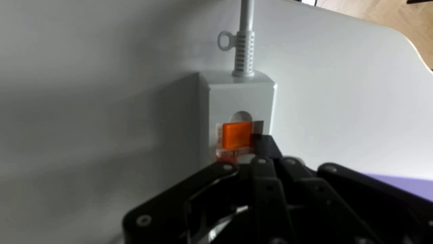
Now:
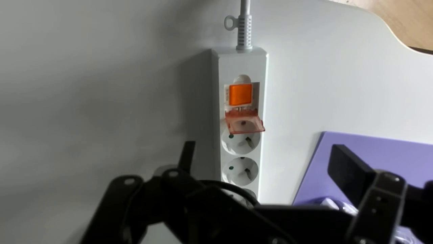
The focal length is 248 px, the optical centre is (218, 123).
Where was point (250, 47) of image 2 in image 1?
[251, 74]
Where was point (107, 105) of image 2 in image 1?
[56, 143]
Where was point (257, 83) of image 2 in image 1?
[261, 122]
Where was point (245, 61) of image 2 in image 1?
[245, 93]
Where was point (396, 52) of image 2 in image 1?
[420, 81]
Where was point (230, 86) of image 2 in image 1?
[224, 125]
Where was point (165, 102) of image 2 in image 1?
[137, 138]
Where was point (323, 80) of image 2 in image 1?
[336, 112]
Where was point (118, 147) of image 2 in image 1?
[73, 195]
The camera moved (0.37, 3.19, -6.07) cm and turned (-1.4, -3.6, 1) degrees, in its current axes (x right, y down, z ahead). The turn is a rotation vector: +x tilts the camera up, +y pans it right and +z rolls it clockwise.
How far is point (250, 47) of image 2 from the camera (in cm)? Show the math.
Match in image 1: (251, 74)
Lens distortion: small
With the camera's turn undone = (251, 74) rotated by (1.4, 3.6, -1) degrees = (266, 66)
Shift in y = 66 - 47 = 19 px
Pixels from centre = 66 - 123 = -57 px
Depth = (focal length · move down - pixels from centre · move ahead) / shift = (248 · 3.19 - (-57) · (-6.07)) / 19 = (791.12 - 345.99) / 19 = 445.13 / 19 = 23.4 cm
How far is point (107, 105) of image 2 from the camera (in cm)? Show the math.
Match in image 1: (56, 143)
Lens distortion: small
With the camera's turn undone = (56, 143) rotated by (1.4, 3.6, -1) degrees = (78, 139)
Shift in y = 139 - 105 = 34 px
Pixels from centre = 139 - 123 = 16 px
Depth = (focal length · move down - pixels from centre · move ahead) / shift = (248 · 3.19 - 16 · (-6.07)) / 34 = (791.12 - (-97.12)) / 34 = 888.24 / 34 = 26.1 cm
